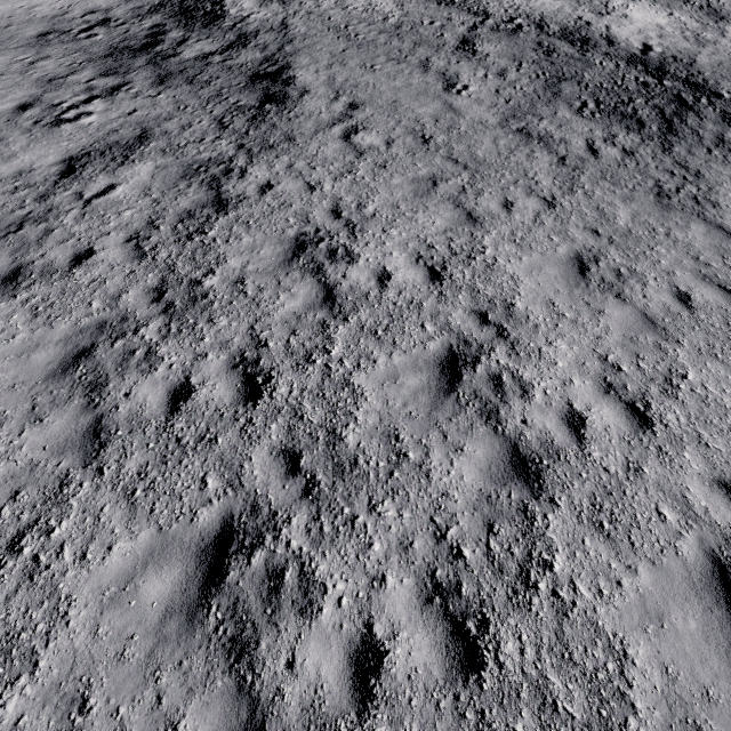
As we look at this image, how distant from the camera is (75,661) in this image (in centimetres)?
358

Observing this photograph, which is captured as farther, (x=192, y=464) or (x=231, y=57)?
(x=231, y=57)

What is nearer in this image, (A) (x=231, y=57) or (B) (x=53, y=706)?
(B) (x=53, y=706)

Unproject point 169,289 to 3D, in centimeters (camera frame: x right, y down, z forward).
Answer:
(-357, -138, 666)

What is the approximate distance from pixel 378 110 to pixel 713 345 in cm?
1083

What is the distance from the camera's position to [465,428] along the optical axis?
5.25m

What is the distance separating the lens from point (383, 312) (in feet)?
21.5

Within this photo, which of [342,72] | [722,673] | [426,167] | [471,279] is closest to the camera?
[722,673]

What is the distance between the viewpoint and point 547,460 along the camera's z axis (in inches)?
197

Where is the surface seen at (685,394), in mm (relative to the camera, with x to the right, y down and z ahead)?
(5040, 458, 5750)

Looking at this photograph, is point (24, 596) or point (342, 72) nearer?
point (24, 596)

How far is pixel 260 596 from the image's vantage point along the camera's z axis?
3.96 meters

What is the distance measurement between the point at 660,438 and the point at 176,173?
37.0 ft

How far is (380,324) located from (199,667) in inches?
196

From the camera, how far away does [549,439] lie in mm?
5203

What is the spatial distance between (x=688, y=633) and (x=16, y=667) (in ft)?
22.5

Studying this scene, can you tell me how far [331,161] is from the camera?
965 cm

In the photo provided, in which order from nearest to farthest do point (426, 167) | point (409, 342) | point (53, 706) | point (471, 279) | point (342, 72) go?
point (53, 706)
point (409, 342)
point (471, 279)
point (426, 167)
point (342, 72)

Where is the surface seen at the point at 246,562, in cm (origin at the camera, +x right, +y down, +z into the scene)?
(-135, 223, 414)

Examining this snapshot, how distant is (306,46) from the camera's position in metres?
14.3

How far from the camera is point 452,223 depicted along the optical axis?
8258 mm

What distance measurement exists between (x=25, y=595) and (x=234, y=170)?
9078 millimetres

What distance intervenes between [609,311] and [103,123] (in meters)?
13.8
